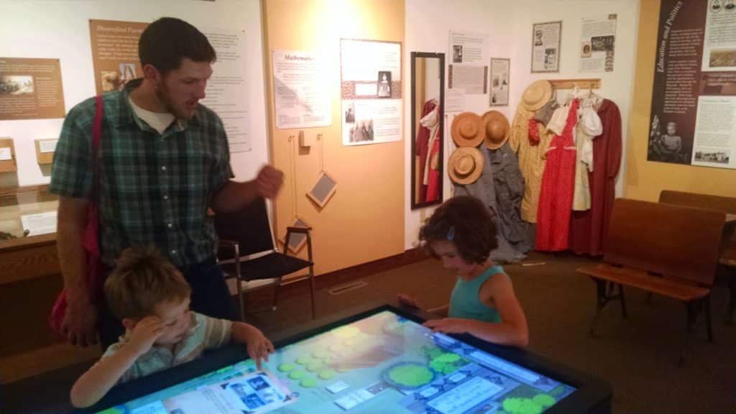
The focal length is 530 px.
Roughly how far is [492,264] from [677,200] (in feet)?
9.02

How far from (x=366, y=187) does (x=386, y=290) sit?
837mm

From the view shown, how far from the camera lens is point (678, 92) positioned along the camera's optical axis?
4223 mm

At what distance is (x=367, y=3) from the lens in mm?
4016

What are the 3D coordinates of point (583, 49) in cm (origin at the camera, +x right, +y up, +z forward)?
(196, 143, 479)

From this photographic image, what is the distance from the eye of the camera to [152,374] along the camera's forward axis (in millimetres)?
1266

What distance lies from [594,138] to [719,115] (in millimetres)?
912

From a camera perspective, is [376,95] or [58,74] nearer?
[58,74]

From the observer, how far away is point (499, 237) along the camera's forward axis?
4.94 meters

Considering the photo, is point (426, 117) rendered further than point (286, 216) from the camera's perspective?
Yes

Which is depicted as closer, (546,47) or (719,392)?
(719,392)

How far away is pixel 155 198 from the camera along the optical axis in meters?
1.52

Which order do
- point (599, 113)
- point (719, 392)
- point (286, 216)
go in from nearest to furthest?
1. point (719, 392)
2. point (286, 216)
3. point (599, 113)

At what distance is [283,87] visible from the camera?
3.67 m

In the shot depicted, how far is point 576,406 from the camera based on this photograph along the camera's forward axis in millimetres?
1105

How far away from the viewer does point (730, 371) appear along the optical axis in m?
2.81

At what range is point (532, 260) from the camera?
4840 millimetres

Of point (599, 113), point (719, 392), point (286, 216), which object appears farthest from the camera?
point (599, 113)

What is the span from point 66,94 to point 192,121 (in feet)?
5.72

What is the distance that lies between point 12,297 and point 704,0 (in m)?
4.99

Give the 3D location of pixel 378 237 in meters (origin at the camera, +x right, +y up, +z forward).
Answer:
(0.09, -0.26, 4.43)

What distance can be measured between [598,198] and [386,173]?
1893 mm

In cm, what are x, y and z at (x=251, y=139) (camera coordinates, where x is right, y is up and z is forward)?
(-80, 46, 361)
